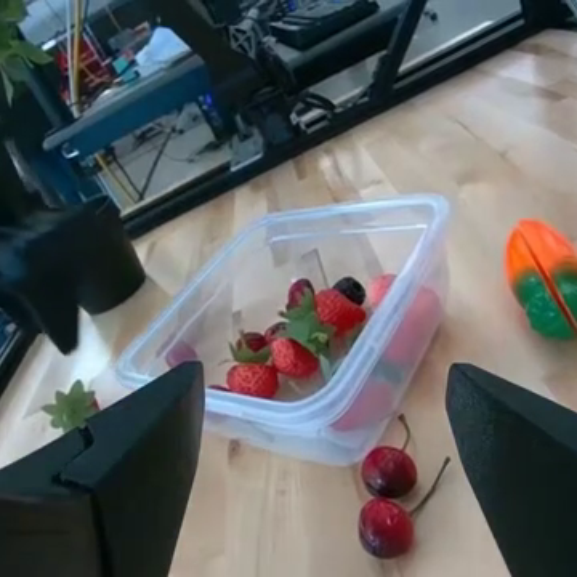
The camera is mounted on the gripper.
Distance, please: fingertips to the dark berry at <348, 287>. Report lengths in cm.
22.7 centimetres
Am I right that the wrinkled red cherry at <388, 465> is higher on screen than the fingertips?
no
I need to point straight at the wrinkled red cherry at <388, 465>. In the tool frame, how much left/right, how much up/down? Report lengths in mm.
39 millimetres to the right, 99 millimetres down
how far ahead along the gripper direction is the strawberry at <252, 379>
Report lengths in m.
0.172 metres
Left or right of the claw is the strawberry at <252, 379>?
left
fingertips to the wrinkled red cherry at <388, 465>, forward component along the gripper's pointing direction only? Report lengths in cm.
9.9 centimetres
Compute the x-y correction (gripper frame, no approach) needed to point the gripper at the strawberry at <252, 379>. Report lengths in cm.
2.7 centimetres to the left, 9.6 centimetres down
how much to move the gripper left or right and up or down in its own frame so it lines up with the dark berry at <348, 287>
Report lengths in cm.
3.3 centimetres to the right, 5.5 centimetres down
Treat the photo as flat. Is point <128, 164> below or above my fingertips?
above
